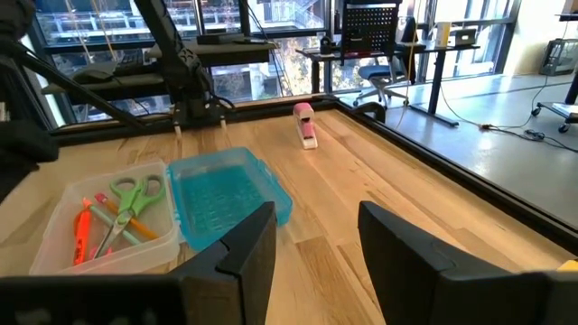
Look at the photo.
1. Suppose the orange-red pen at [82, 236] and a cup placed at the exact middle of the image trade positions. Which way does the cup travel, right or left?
Left.
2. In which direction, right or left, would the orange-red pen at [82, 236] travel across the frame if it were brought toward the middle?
Right.
